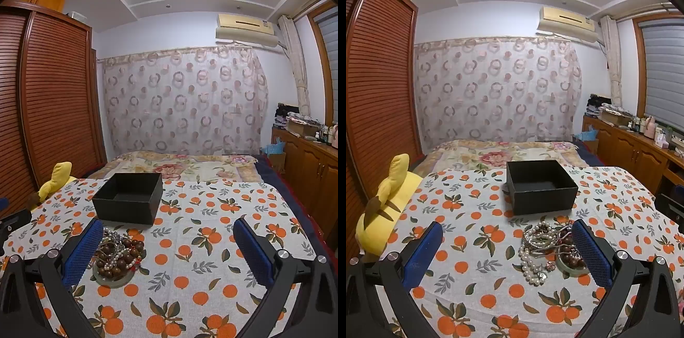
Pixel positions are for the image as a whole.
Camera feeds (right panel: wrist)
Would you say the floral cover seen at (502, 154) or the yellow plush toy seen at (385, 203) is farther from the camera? My answer is the floral cover.
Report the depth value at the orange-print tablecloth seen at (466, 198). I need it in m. 0.345 metres, roughly.
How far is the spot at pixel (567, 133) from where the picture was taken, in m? 2.271 metres.
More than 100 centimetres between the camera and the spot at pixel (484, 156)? Yes.
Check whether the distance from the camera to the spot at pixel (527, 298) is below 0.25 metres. Yes.
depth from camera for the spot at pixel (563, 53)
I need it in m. Depth: 1.738 metres.
